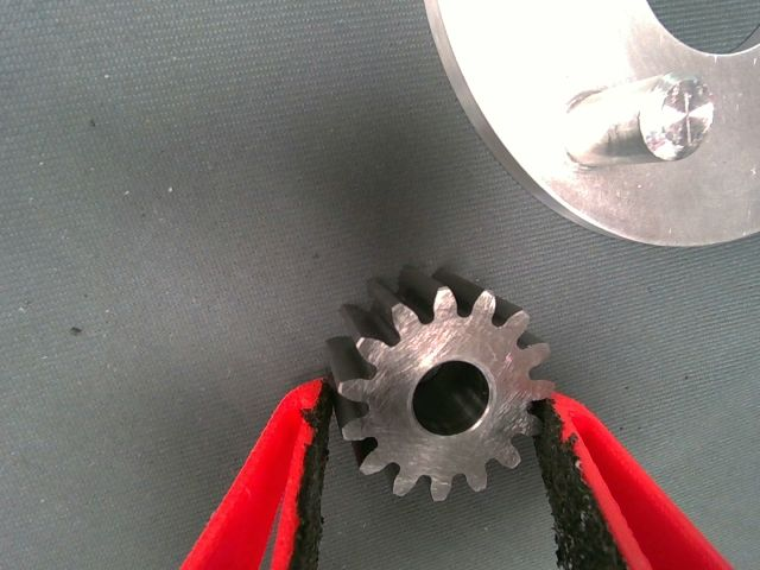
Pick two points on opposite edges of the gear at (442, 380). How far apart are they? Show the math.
Physical size ≈ 3.8 cm
Edge pixels: (428, 276), (455, 474)
Size in pixels = sqrt((455 - 428)^2 + (474 - 276)^2) = 200 px
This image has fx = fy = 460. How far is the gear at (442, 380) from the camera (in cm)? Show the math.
Depth = focal length * physical size / size in pixels = 460 * 3.8 / 200 = 8.7 cm
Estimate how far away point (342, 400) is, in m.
0.087
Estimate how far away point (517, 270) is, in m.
0.107
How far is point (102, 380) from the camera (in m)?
0.090
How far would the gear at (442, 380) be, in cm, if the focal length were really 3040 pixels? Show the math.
Depth = focal length * physical size / size in pixels = 3040 * 3.8 / 200 = 57.8 cm
